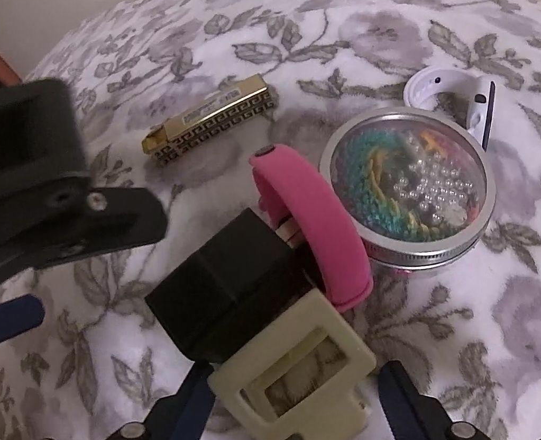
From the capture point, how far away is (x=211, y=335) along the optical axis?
99 mm

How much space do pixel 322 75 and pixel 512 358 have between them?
7.48 inches

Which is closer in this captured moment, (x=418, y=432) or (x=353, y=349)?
(x=418, y=432)

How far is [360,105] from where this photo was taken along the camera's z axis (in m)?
0.176

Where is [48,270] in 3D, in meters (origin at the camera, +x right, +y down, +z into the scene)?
(-0.163, 0.028, 0.196)

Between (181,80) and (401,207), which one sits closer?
(401,207)

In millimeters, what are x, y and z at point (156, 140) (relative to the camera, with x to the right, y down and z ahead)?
(-69, -50, 188)

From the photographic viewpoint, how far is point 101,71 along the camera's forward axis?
0.324 metres

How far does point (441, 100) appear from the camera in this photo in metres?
0.163

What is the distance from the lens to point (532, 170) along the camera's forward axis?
129mm

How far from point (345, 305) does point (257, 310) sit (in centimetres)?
3.2

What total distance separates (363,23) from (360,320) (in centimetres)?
22.1

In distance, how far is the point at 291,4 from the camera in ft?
0.859

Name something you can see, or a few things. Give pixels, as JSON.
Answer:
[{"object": "pink band", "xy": [315, 220]}]

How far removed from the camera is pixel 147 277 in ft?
0.539

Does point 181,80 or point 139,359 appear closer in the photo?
point 139,359

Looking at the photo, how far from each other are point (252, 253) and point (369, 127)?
7.2 centimetres

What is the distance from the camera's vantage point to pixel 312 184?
104mm
